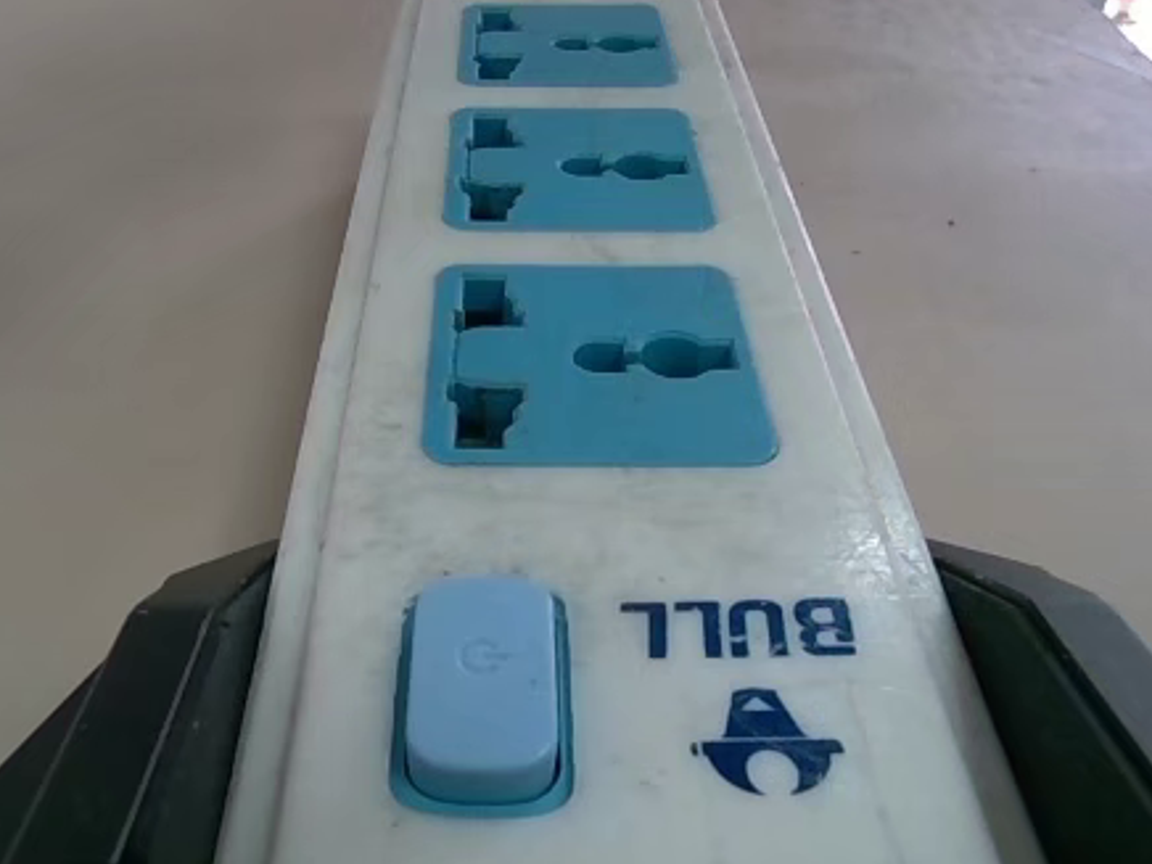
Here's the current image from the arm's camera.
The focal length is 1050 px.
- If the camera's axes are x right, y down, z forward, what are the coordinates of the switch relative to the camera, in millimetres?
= [0, 12, 74]
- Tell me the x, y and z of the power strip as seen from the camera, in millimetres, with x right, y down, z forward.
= [9, 20, 71]
